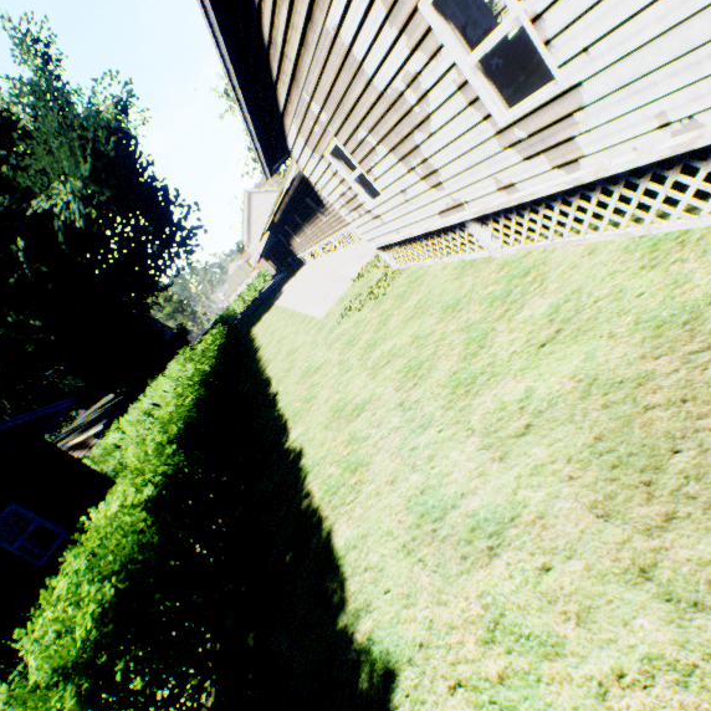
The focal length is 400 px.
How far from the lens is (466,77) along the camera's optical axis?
4.79 metres

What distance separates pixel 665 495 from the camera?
2.72 m

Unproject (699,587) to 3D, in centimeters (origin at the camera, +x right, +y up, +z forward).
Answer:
(199, -135, 226)

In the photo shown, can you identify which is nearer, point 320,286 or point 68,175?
point 320,286

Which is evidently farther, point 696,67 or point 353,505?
point 353,505

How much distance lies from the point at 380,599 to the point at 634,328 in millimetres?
3669

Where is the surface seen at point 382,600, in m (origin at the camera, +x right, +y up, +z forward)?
(0.27, -2.44, 3.85)

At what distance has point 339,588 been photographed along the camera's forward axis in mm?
4400

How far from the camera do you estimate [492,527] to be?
3524mm

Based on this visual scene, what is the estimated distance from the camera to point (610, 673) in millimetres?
2266

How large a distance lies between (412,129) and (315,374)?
6.45 metres

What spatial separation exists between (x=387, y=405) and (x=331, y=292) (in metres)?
11.8

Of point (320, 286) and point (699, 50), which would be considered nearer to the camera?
point (699, 50)

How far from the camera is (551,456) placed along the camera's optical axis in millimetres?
3601

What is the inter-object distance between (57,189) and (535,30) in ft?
95.6

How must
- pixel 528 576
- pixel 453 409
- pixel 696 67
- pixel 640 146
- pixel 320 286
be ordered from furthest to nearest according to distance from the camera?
pixel 320 286, pixel 453 409, pixel 640 146, pixel 696 67, pixel 528 576

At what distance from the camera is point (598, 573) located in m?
2.67

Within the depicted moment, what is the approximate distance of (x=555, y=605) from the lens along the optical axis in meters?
2.72

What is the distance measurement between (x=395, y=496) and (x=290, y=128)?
8.64 meters

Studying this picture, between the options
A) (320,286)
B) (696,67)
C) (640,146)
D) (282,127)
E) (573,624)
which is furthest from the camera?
(320,286)

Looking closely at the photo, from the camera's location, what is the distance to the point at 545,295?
215 inches

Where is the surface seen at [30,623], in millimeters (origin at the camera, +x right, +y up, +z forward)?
(-3388, -2801, 4011)

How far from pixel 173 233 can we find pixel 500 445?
33023 millimetres
